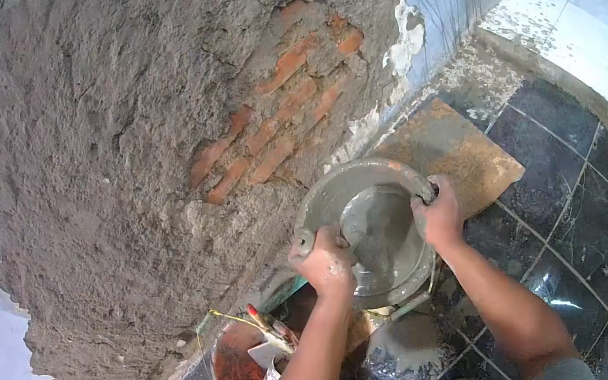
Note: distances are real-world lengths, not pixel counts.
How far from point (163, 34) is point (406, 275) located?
543mm

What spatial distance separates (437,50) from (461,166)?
379mm

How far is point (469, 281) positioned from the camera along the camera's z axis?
13.28 inches

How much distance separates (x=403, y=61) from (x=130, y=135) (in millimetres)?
649

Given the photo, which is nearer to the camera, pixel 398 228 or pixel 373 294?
pixel 373 294

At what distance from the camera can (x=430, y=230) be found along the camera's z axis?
1.311 feet

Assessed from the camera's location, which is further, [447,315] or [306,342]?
[447,315]

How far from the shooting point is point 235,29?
1.214 ft

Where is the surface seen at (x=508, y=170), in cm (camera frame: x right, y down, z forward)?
(51.2, -6.6, 54.8)

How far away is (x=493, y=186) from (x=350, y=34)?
0.493 meters

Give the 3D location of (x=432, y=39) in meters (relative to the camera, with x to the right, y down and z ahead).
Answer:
(0.358, -0.455, 0.644)

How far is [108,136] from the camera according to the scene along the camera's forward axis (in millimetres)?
325

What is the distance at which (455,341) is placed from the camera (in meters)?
0.476

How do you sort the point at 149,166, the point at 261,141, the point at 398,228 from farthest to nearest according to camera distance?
the point at 261,141 → the point at 398,228 → the point at 149,166

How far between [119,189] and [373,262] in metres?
0.463

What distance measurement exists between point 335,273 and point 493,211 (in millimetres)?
469

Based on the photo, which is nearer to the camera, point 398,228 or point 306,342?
point 306,342

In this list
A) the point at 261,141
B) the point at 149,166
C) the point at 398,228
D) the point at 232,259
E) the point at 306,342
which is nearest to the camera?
the point at 306,342

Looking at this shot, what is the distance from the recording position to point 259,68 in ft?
1.492

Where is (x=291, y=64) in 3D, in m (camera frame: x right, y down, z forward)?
(-0.028, -0.244, 0.491)

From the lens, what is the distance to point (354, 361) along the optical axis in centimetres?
56.8

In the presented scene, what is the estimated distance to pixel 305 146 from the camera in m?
0.654

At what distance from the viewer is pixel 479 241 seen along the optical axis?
0.540 m
